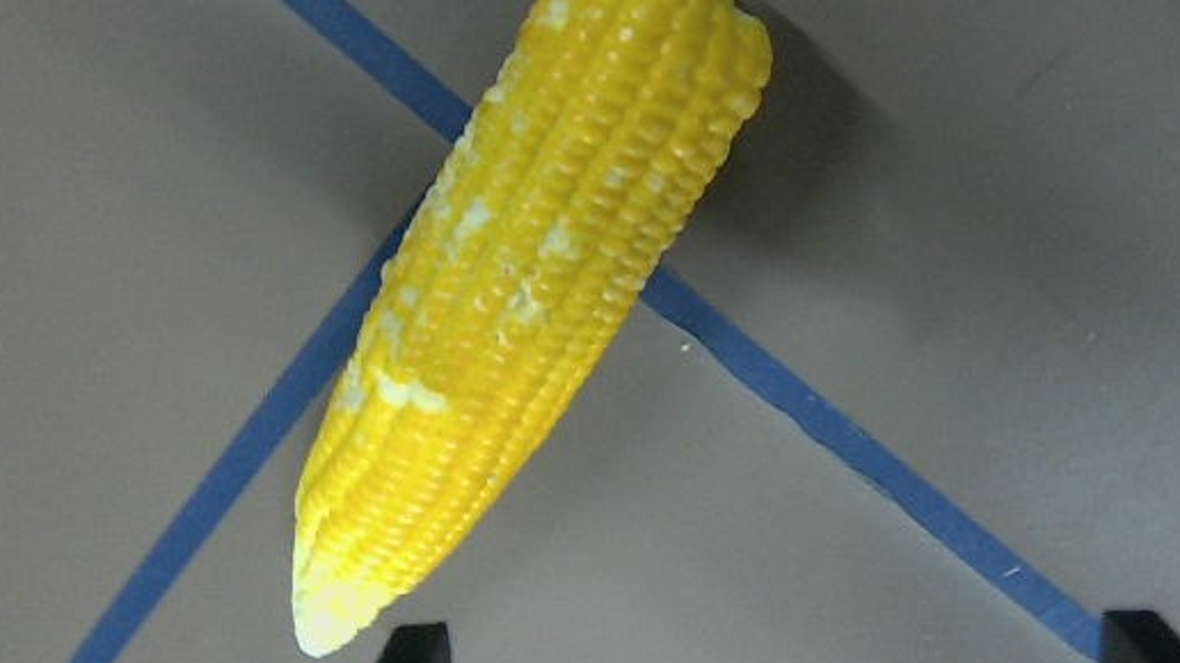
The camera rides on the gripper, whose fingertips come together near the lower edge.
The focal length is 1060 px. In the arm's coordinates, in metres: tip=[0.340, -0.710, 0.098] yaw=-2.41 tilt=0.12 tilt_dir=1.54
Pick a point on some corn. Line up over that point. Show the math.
Corn: at (531, 282)
Where the gripper would land: (772, 410)
Offset right in the picture ≈ -0.046 m
Offset up in the picture ≈ 0.045 m
Picture right, in the arm's axes = (cos(yaw), sin(yaw)) = (cos(-2.41), sin(-2.41)) = (-0.744, -0.668)
Picture up, in the arm's axes = (-sin(yaw), cos(yaw)) = (0.668, -0.744)
Move = offset right × picture right + offset up × picture up = -0.046 × (-0.744, -0.668) + 0.045 × (0.668, -0.744) = (0.064, -0.003) m
Goal = tip + move = (0.340, -0.710) + (0.064, -0.003) = (0.404, -0.713) m
Length of the move = √(0.064² + (-0.003)²) = 0.064 m
Lined up before moving (within 0.02 m)? 0.064 ≥ 0.02, so no
